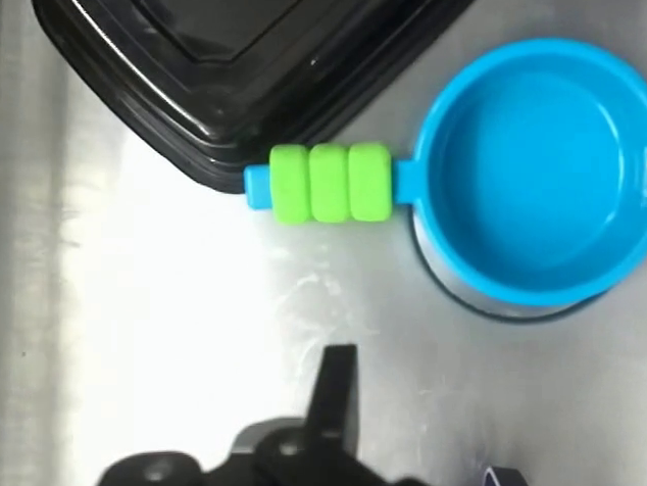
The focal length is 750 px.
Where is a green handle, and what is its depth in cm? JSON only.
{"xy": [330, 184], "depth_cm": 32.2}
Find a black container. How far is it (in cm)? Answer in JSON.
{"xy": [264, 25], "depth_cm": 30.0}
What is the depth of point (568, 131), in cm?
35.9
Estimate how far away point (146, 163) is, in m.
0.35
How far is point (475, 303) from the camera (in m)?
0.37
